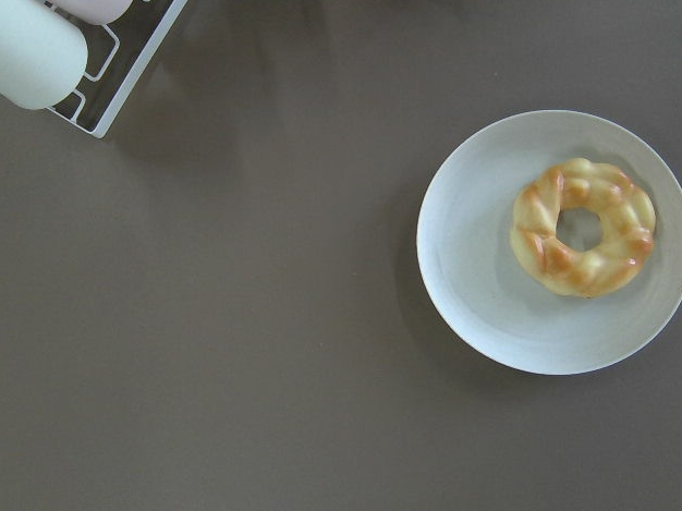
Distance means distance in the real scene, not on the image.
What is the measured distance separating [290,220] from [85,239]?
0.18m

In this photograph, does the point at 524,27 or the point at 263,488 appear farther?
the point at 524,27

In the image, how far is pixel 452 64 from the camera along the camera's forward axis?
17.46 inches

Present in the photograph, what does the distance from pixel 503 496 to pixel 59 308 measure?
40.1 centimetres

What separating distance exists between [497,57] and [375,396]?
307mm

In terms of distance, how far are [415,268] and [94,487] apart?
32.3 centimetres

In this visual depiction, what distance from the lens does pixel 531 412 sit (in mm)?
395

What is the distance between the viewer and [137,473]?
1.367ft

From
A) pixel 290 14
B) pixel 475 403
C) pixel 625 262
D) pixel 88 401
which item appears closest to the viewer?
pixel 625 262

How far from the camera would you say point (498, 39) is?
0.44 meters

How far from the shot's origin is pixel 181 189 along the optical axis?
0.45 m

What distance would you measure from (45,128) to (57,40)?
0.438 ft

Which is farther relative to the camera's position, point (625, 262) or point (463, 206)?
point (463, 206)

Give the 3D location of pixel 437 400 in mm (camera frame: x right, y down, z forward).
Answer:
(77, 115, 403)

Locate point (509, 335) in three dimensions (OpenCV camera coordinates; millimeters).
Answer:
(132, 62, 397)

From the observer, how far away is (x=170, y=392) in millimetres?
424

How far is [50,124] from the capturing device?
0.47 metres

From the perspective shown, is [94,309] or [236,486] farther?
[94,309]

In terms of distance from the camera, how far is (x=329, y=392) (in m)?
0.41

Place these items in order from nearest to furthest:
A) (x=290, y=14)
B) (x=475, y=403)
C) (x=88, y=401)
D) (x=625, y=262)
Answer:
(x=625, y=262), (x=475, y=403), (x=88, y=401), (x=290, y=14)

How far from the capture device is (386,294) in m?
0.42

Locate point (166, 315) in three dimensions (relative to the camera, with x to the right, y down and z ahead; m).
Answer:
(-0.150, 0.051, 0.433)

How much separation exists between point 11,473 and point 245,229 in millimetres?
287
